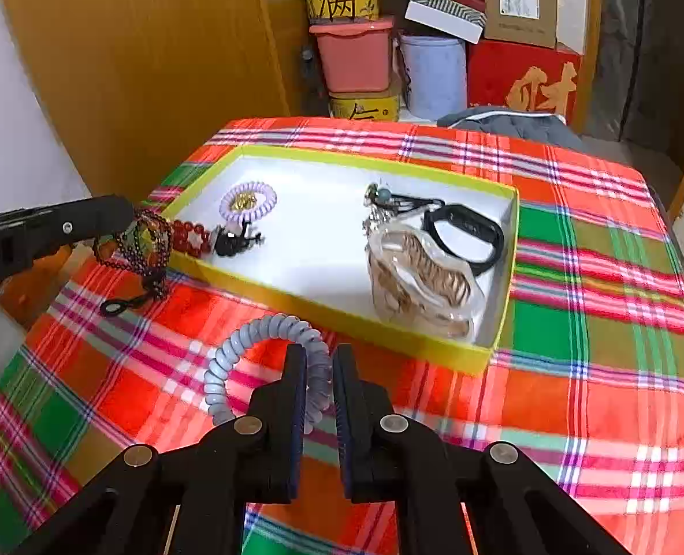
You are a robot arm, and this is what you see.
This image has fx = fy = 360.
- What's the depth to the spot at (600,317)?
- about 20.8 centimetres
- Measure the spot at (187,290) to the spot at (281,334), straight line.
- about 15.0 centimetres
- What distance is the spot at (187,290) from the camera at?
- about 26.4 centimetres
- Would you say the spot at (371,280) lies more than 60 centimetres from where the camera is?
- nope
